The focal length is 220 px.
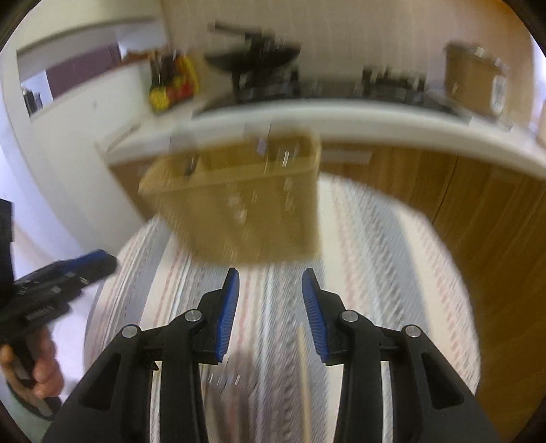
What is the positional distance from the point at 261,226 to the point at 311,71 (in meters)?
0.850

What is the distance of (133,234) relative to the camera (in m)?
0.694

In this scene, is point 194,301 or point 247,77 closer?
point 194,301

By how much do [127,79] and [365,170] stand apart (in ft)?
2.847

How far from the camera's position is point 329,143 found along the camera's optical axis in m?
0.396

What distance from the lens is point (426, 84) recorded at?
465 millimetres

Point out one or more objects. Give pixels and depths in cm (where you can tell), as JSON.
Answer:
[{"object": "white kitchen counter", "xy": [343, 118], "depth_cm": 34.7}, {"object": "rice cooker", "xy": [475, 79]}]

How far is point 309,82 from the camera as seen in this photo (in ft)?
1.991

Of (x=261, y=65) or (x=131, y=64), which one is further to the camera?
(x=131, y=64)

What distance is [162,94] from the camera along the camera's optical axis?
2.070 ft

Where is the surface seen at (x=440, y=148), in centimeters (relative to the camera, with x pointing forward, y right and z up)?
(32.5, 34.3, 15.2)

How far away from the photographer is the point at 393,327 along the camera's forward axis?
7.46 inches

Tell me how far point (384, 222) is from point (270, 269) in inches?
7.01

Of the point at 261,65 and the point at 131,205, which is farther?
the point at 131,205

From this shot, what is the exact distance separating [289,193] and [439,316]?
227mm

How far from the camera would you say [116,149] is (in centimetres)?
48.7

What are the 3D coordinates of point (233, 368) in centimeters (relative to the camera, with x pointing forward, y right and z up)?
(19.1, -4.3, -15.9)

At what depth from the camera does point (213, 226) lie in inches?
8.75
